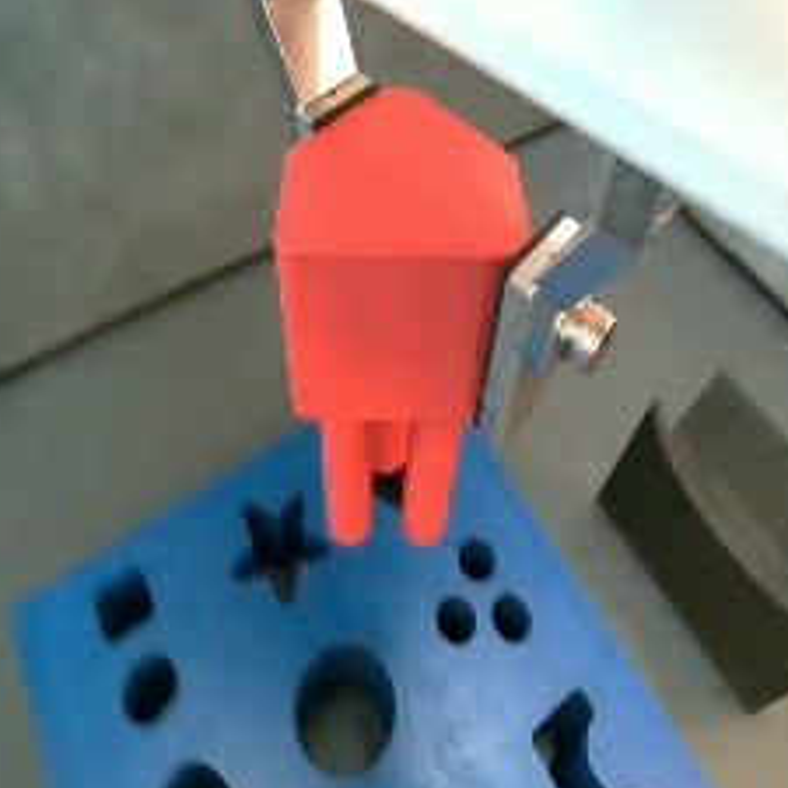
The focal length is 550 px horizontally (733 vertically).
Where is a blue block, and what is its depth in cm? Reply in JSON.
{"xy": [187, 656], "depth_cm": 23.5}
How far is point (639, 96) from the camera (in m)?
0.067
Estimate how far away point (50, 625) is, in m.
0.237
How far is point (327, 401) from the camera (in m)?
0.142
